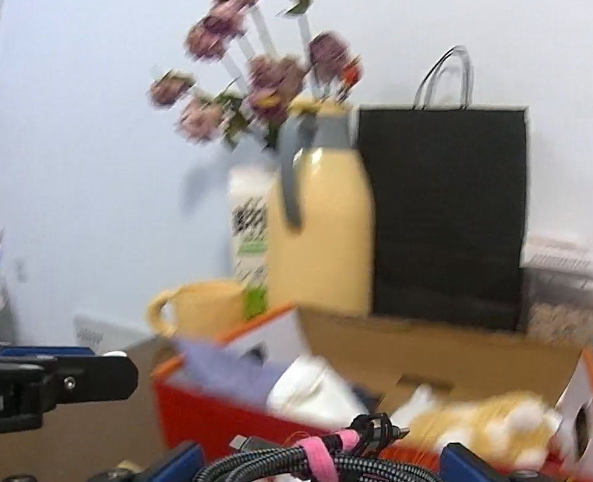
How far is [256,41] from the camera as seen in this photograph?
844mm

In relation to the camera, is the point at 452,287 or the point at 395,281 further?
the point at 395,281

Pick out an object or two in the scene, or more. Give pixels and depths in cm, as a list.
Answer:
- yellow-white plush toy [492, 420]: 24.2 cm

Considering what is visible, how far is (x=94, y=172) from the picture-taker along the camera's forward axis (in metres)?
1.160

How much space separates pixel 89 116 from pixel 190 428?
1.104 metres

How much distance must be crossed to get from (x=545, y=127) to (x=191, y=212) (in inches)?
28.52

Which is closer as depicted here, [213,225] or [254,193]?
[254,193]

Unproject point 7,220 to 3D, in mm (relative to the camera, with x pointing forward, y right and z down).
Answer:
(1497, -1113, -143)

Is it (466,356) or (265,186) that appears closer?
(466,356)

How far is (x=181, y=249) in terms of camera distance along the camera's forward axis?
101.6 centimetres

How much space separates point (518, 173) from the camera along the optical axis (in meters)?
0.525

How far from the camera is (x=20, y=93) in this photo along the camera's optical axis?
4.489ft

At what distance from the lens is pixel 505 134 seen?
0.530m

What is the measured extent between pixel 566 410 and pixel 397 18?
2.141 ft

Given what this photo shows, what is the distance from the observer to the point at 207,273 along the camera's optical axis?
98.0 centimetres

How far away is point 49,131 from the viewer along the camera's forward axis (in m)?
1.273

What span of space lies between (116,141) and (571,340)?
1.089m

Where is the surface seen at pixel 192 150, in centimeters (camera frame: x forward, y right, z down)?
(96.8, -22.7, -20.6)
